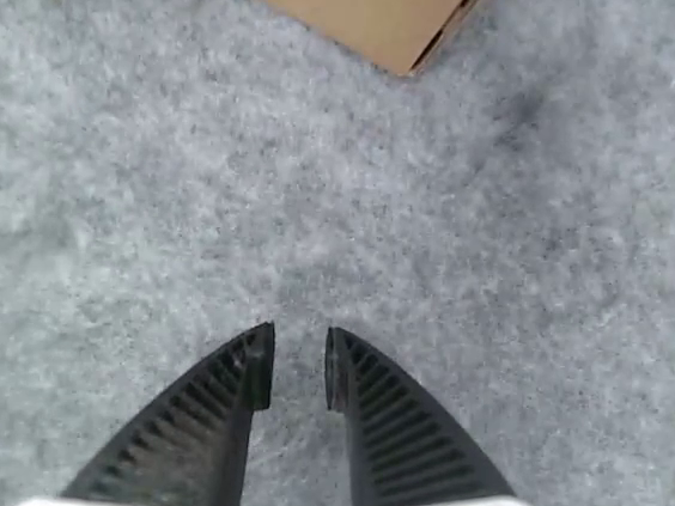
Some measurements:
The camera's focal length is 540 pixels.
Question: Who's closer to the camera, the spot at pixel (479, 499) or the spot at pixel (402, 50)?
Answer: The spot at pixel (479, 499)

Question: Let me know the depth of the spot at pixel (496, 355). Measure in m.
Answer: 0.145 meters

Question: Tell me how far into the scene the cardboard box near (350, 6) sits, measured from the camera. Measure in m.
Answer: 0.128 meters

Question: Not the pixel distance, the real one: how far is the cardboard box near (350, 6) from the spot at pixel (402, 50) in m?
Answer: 0.017 meters

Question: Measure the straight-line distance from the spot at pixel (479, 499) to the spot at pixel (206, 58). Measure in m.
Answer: 0.121 meters

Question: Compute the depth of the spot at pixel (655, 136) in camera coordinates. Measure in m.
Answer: 0.156 meters

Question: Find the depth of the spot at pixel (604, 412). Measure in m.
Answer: 0.148 meters

